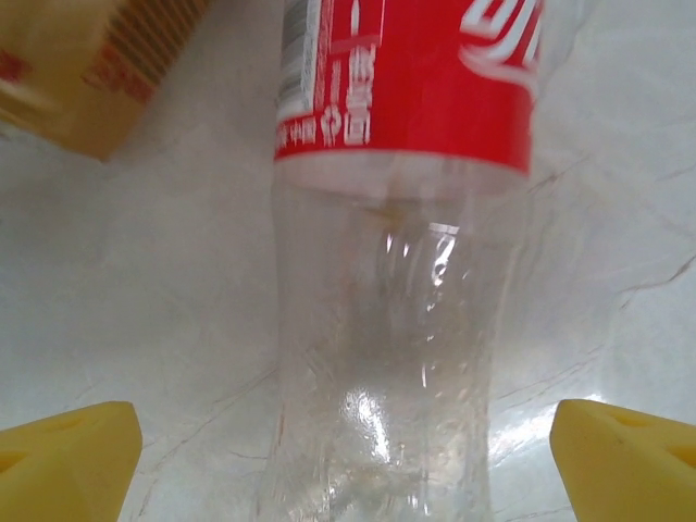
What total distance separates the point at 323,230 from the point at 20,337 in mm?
105

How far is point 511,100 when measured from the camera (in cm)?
8.1

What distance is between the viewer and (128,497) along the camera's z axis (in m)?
0.14

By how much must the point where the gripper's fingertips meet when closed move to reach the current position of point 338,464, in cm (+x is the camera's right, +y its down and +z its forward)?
(-0.2, 3.1, 4.7)

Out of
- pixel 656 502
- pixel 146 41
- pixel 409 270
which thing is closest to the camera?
pixel 656 502

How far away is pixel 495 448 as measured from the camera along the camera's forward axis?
5.53 inches

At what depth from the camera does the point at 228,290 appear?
0.14m

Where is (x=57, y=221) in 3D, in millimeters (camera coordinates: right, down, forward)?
(-93, -13, 137)

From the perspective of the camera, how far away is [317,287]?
13.9 cm

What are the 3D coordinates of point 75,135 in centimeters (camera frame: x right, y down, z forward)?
(-6.2, -3.0, 9.8)

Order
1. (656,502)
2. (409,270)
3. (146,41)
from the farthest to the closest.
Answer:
(409,270), (146,41), (656,502)

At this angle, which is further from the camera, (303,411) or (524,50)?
(303,411)

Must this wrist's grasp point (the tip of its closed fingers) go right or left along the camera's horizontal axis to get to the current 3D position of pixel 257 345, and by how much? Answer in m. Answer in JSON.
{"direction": "left", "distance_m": 0.028}

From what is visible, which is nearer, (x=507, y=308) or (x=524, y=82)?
(x=524, y=82)

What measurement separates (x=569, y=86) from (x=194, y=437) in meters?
0.17

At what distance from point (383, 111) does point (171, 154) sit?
87 millimetres

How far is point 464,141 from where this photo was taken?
78 mm

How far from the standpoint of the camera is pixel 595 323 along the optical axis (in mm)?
140

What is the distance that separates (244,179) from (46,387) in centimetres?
9.4

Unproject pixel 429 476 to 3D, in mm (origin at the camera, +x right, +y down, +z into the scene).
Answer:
(29, 71, 140)

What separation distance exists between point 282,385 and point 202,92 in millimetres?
98

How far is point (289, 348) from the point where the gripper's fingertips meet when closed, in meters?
0.05

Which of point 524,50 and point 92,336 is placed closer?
point 524,50

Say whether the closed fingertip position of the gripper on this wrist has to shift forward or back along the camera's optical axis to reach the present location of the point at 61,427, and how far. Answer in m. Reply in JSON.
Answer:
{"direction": "back", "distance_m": 0.017}

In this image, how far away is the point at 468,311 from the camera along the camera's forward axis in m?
0.14

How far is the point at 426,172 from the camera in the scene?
3.12 inches
